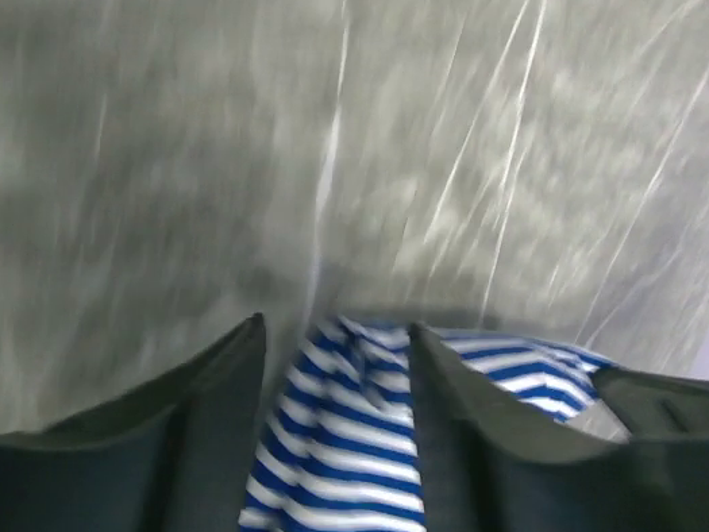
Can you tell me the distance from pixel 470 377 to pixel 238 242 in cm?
8.1

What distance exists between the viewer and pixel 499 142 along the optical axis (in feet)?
0.712

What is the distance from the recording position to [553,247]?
28.2 cm

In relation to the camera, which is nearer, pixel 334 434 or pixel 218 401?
pixel 218 401

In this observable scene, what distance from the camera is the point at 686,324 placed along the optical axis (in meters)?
0.541

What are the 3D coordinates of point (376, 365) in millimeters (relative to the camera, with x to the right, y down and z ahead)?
(8, 39, 205)

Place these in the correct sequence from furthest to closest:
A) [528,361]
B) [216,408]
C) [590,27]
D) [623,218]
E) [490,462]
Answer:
[623,218], [528,361], [590,27], [216,408], [490,462]

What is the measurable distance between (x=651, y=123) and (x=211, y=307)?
0.925ft

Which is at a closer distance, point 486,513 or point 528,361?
point 486,513

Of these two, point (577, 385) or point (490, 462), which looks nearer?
point (490, 462)

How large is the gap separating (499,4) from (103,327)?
168mm

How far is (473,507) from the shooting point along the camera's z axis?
0.217ft

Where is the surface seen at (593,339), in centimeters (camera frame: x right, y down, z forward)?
(16.9, 5.2, 37.2)

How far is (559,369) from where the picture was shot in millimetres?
275

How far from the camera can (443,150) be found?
197mm

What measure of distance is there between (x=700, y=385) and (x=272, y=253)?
0.234 metres

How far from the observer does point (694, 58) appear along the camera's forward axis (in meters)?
0.317

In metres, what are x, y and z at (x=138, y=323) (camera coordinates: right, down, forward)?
(-0.058, 0.015, 0.141)

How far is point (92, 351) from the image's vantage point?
0.136 meters

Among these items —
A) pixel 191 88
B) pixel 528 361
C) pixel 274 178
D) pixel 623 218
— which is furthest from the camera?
pixel 623 218

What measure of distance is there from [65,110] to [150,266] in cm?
4.3

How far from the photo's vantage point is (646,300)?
419 mm

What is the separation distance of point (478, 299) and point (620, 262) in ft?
0.528
